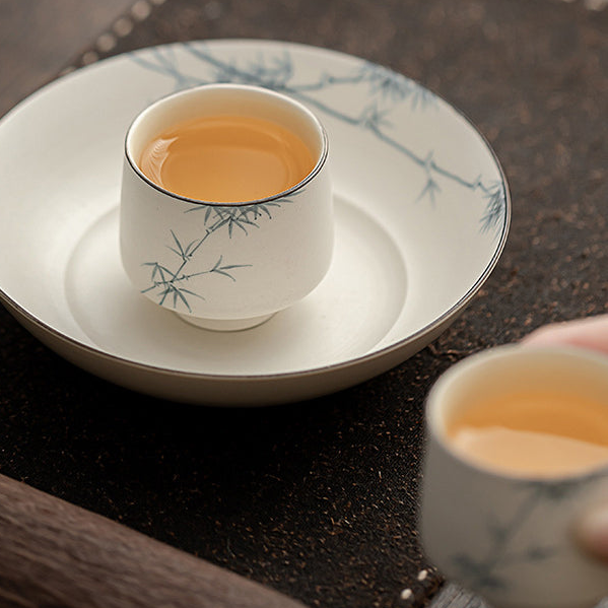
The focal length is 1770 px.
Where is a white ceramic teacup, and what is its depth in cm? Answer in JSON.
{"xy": [229, 233], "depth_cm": 46.0}
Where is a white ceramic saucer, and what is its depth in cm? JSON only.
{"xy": [300, 349], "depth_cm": 48.8}
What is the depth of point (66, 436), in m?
0.481
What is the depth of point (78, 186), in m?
0.533
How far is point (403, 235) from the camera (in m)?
0.517
